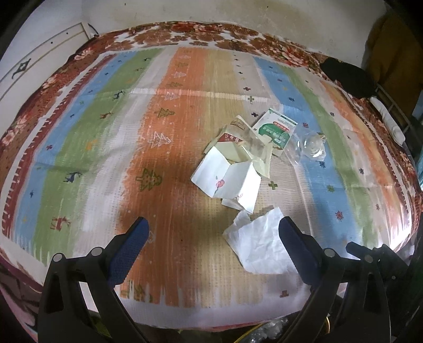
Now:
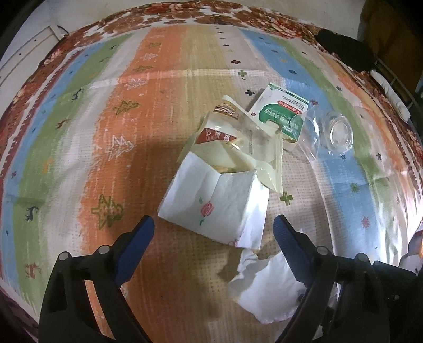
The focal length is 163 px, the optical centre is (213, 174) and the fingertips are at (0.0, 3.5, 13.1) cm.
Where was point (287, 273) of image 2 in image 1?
[267, 232]
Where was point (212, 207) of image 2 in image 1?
[223, 183]
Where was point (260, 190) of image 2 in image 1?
[254, 174]
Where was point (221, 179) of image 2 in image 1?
[230, 166]
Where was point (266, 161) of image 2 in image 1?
[259, 157]
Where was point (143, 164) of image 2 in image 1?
[178, 153]
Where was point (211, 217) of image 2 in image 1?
[222, 188]
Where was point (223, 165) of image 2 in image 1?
[232, 159]
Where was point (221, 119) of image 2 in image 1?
[233, 130]
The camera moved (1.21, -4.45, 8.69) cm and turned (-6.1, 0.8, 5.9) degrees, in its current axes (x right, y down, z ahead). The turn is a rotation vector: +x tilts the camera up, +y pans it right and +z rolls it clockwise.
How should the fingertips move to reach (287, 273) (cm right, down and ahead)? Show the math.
Same point in image 1: (267, 232)
Lens distortion: too large to triangulate
Depth ≈ 11.6 cm
Right of the camera ≈ 6.7 cm
Down from the camera ≈ 9.0 cm
Offset = (right, down, depth) − fingertips = (6.7, 9.0, 11.6) − (0.0, 3.5, 13.1) = (6.7, 5.5, -1.5) cm
Is that point where the fingertips would close? no
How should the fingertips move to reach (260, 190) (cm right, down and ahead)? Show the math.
Same point in image 1: (254, 174)
Lens distortion: small
Corrected for the turn = (254, 174) rotated by (6.1, -0.8, -5.9) degrees = (251, 153)
Parallax in y = 153 − 190 = -37 px
Pixels from centre = 153 − 174 = -21 px
Depth = (focal length × move down − pixels from centre × move ahead) ÷ parallax = (163 × (-4.45) − (-21) × 8.69) ÷ (-37) = (-725.35 − (-182.49)) ÷ (-37) = -542.86 ÷ (-37) = 14.7 cm
Right of the camera = (x − centre x) × depth ÷ focal length = (260 − 213) × 14.7 ÷ 163 = 4.2 cm
Down from the camera = (y − centre y) × depth ÷ focal length = (190 − 174) × 14.7 ÷ 163 = 1.4 cm
Offset = (right, down, depth) − fingertips = (4.2, 1.4, 14.7) − (0.0, 3.5, 13.1) = (4.2, -2.1, 1.6) cm
Is that point where the fingertips would close? no
